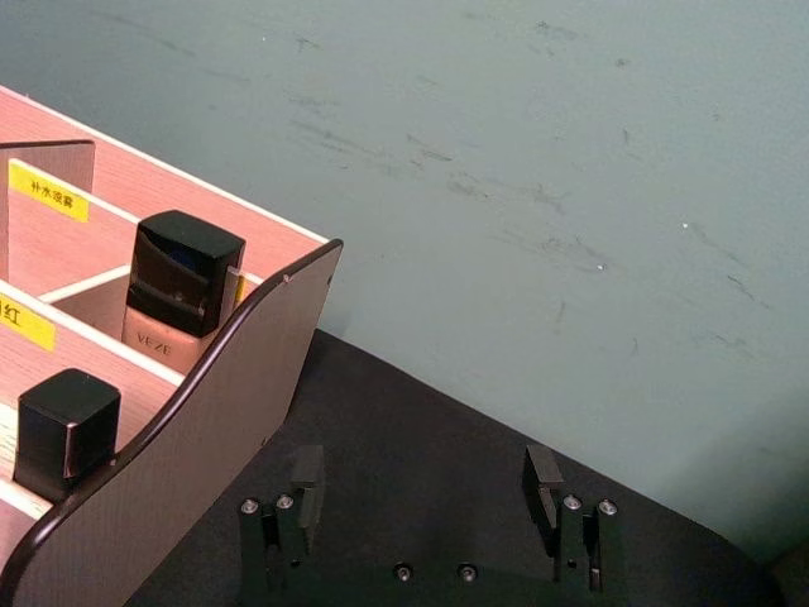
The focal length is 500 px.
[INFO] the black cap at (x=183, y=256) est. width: 4 cm
